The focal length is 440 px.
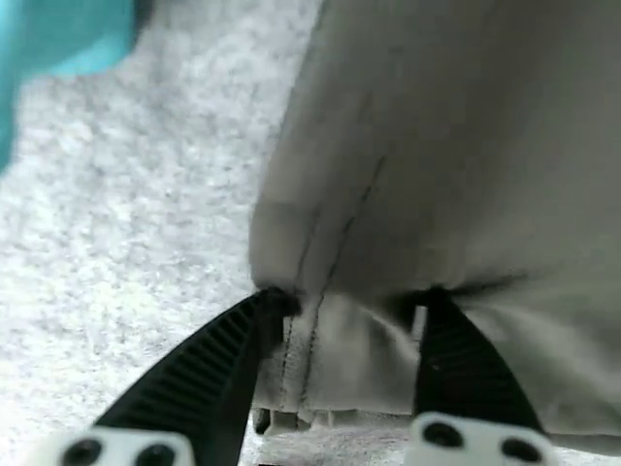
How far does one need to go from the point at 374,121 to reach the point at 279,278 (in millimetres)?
47

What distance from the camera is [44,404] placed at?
0.582 ft

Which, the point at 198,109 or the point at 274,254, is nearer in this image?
the point at 198,109

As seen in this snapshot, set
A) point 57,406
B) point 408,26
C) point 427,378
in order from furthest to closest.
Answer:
1. point 57,406
2. point 427,378
3. point 408,26

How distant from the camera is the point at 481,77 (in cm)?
6.9

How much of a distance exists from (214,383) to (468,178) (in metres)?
0.07

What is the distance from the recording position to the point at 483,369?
0.09 metres

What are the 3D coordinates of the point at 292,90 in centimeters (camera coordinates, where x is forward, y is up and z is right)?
(7.3, 2.3, -0.1)

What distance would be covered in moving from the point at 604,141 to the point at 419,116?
0.108ft

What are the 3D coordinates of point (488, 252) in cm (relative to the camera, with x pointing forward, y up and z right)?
(9.6, -0.5, 4.1)

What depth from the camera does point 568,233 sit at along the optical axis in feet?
0.30

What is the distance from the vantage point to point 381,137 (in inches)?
3.05

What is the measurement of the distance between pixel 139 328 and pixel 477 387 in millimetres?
94

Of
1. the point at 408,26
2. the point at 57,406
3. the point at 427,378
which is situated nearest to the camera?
the point at 408,26

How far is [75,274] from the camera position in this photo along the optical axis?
0.364 feet

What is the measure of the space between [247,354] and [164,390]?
2.1 cm

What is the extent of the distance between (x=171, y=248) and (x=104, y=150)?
0.03 metres

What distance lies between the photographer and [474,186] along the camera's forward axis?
0.278 feet

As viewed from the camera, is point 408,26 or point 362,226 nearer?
point 408,26

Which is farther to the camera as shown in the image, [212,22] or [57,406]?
[57,406]

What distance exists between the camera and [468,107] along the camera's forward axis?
7.3 cm

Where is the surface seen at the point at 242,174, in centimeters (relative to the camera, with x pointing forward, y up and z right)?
(8.7, 1.0, -1.1)

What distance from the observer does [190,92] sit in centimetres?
7.3
